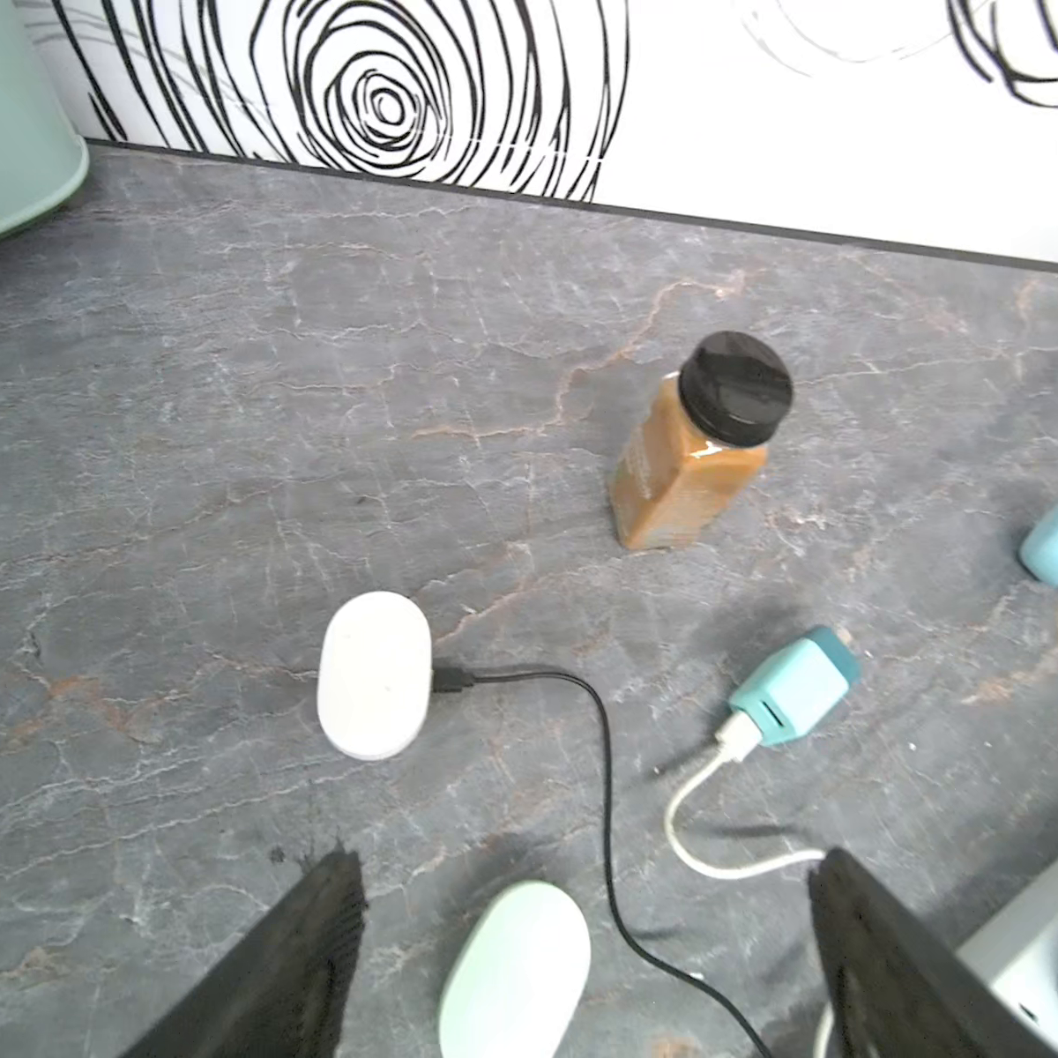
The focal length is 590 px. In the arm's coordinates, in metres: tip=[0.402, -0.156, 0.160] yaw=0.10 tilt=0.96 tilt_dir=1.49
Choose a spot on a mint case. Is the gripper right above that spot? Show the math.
Mint case: pixel (516, 971)
Going straight down, the gripper lands at: (481, 864)
Gap right in the picture ≈ 0.011 m
Gap up in the picture ≈ -0.030 m
Picture right, in the arm's axes = (cos(yaw), sin(yaw)) = (cos(0.10), sin(0.10)) = (0.995, 0.100)
Picture up, in the arm's axes = (-sin(yaw), cos(yaw)) = (-0.100, 0.995)
Move = gap right · picture right + gap up · picture up = 0.011 · (0.995, 0.100) + (-0.030) · (-0.100, 0.995) = (0.014, -0.029) m
Goal = tip + move = (0.402, -0.156) + (0.014, -0.029) = (0.416, -0.185) m
Distance to move = √(0.014² + (-0.029)²) = 0.032 m
Lined up (within 0.02 m)? 0.032 ≥ 0.02, so no
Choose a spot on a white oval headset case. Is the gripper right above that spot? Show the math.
White oval headset case: pixel (373, 673)
Going straight down, the gripper lands at: (481, 864)
Gap right in the picture ≈ -0.048 m
Gap up in the picture ≈ 0.060 m
Picture right, in the arm's axes = (cos(yaw), sin(yaw)) = (cos(0.10), sin(0.10)) = (0.995, 0.100)
Picture up, in the arm's axes = (-sin(yaw), cos(yaw)) = (-0.100, 0.995)
Move = gap right · picture right + gap up · picture up = -0.048 · (0.995, 0.100) + 0.060 · (-0.100, 0.995) = (-0.054, 0.055) m
Goal = tip + move = (0.402, -0.156) + (-0.054, 0.055) = (0.348, -0.101) m
Distance to move = √((-0.054)² + 0.055²) = 0.077 m
Lined up (within 0.02 m)? 0.077 ≥ 0.02, so no
